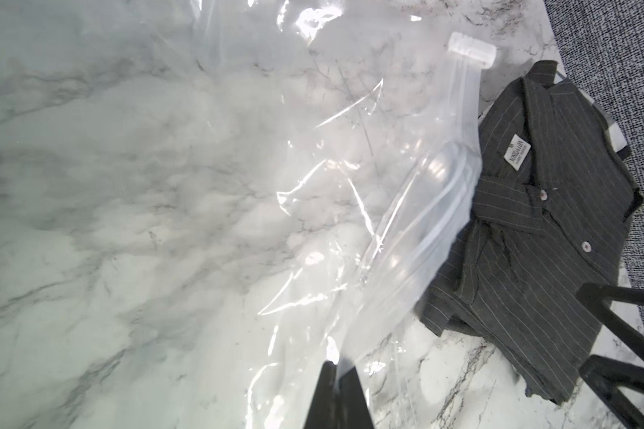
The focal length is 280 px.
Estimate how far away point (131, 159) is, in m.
0.172
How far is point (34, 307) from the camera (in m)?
0.146
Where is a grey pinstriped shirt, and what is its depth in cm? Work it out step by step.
Location: (540, 242)
Edges: (500, 349), (582, 96)
Apparent span = √((582 - 500)² + (349 - 96)²) = 266 px
Real span ≈ 29.6 cm
Depth = focal length · real span / apparent span = 280 · 29.6 / 266 = 31.2 cm
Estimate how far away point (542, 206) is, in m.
0.300
